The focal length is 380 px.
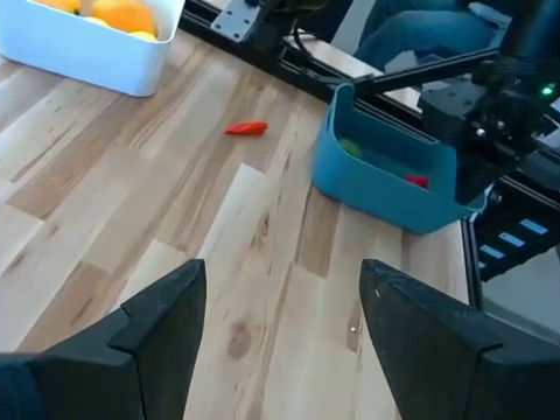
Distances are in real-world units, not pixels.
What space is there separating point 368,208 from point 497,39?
5.739 feet

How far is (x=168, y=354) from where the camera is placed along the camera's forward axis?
0.233ft

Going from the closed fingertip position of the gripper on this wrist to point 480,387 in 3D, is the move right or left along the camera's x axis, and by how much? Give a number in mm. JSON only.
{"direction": "right", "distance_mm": 29}

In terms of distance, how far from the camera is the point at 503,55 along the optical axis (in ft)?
1.142

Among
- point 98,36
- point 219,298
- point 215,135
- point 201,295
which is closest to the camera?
point 201,295

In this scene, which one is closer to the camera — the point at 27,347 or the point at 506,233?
the point at 27,347

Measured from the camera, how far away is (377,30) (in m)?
1.948

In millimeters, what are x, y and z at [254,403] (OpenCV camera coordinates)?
(-21, 155, 301)

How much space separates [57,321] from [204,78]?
36.4 centimetres

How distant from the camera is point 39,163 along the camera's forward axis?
13.47 inches

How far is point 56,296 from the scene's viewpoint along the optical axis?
0.285 meters

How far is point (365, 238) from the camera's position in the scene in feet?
1.505

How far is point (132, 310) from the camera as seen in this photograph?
70 mm

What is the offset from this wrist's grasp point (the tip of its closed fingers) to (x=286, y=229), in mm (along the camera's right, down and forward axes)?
(4, 1, 309)

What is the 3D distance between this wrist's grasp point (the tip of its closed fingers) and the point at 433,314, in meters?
0.045

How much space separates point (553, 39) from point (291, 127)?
0.962ft

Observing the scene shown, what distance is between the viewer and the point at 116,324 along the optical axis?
64 millimetres

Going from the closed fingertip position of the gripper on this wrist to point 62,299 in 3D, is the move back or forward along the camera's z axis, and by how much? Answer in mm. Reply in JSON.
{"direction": "forward", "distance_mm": 175}

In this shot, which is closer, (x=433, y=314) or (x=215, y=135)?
(x=433, y=314)

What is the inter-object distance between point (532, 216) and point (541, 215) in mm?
13

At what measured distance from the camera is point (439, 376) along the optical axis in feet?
0.234

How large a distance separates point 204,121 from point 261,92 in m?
0.123

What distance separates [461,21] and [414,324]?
6.800 ft

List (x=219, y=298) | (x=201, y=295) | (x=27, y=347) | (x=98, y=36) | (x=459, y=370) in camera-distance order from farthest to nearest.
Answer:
1. (x=98, y=36)
2. (x=219, y=298)
3. (x=27, y=347)
4. (x=201, y=295)
5. (x=459, y=370)

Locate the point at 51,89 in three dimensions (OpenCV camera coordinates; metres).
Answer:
(-0.252, -0.133, 0.399)

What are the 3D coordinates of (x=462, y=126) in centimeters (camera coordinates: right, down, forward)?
(16.1, -7.4, 34.5)
